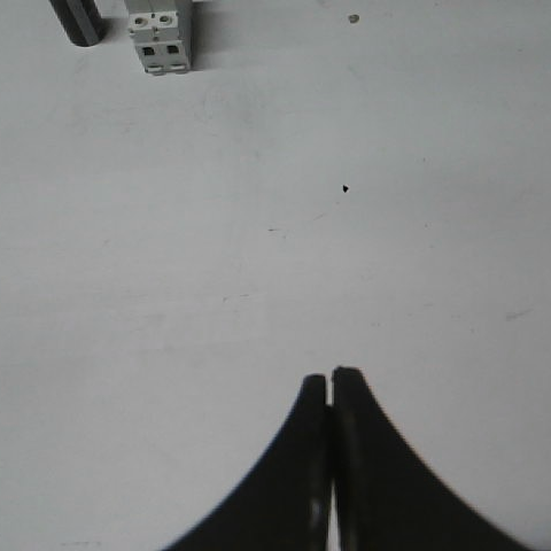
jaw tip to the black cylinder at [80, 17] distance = 16.6 in
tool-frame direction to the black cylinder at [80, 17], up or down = up
